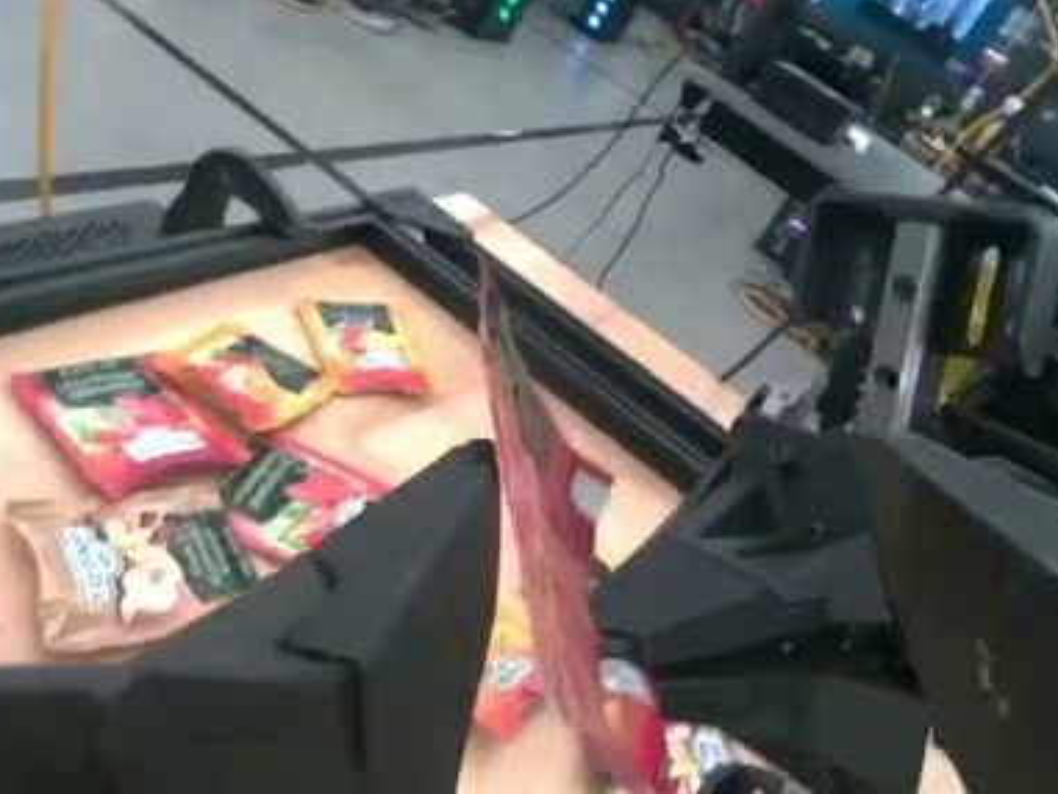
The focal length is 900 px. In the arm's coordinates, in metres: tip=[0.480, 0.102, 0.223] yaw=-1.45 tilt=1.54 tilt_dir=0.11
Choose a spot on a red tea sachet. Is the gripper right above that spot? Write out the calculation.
Red tea sachet: at (129, 431)
Spot straight below the gripper: below the picture
Error right in the picture ~ -0.110 m
Error up in the picture ~ 0.217 m
Picture right, in the arm's axes = (cos(yaw), sin(yaw)) = (cos(-1.45), sin(-1.45)) = (0.121, -0.993)
Picture up, in the arm's axes = (-sin(yaw), cos(yaw)) = (0.993, 0.121)
Move = error right * picture right + error up * picture up = -0.110 * (0.121, -0.993) + 0.217 * (0.993, 0.121) = (0.202, 0.135) m
Goal = tip + move = (0.480, 0.102) + (0.202, 0.135) = (0.682, 0.237) m
Length of the move = sqrt(0.202**2 + 0.135**2) = 0.243 m
Lined up (within 0.02 m)? 0.243 >= 0.02, so no
